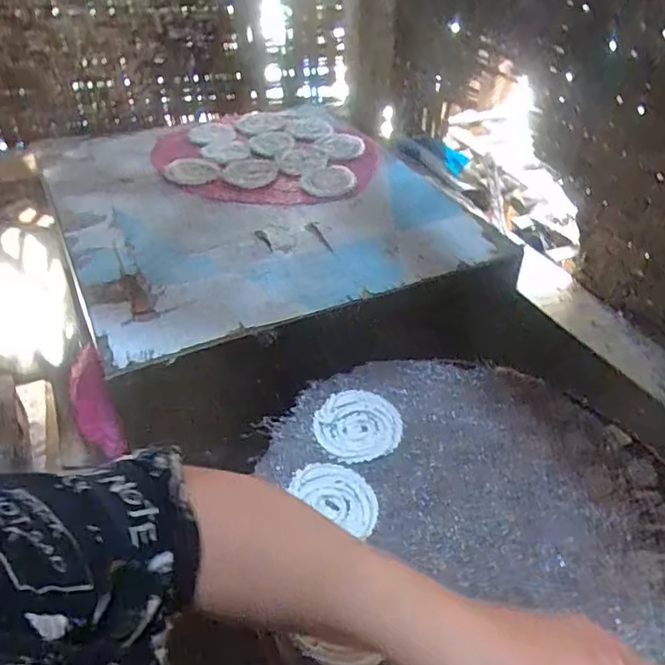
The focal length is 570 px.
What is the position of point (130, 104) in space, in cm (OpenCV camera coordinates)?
(-43.4, -49.1, 123.6)

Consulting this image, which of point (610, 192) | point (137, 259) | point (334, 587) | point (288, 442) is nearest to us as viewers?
point (334, 587)

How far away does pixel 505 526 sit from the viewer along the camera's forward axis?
1.579 ft

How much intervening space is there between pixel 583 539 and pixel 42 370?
1.174 m

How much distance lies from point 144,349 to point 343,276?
24.5 centimetres

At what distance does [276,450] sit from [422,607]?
298 millimetres

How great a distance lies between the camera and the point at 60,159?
2.899 ft

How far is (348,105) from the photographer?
4.434 feet

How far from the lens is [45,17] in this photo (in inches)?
39.85

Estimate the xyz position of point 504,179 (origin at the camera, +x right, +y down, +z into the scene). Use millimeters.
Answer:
(359, -321, 1203)

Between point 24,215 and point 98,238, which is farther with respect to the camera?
point 24,215

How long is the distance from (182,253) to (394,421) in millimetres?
349

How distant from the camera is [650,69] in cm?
73.8

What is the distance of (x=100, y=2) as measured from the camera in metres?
1.050

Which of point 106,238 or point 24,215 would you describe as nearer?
point 106,238

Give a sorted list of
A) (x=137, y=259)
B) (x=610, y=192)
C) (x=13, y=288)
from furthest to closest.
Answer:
(x=13, y=288) → (x=610, y=192) → (x=137, y=259)

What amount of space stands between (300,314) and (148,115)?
33.93 inches

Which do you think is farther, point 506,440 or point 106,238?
point 106,238

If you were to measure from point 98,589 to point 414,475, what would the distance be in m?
0.309

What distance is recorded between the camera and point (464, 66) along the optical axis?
1.156 metres

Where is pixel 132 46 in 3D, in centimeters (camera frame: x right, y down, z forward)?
(-40.8, -58.3, 117.2)

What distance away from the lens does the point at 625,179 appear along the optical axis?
0.812 meters

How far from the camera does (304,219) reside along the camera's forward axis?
0.784 metres
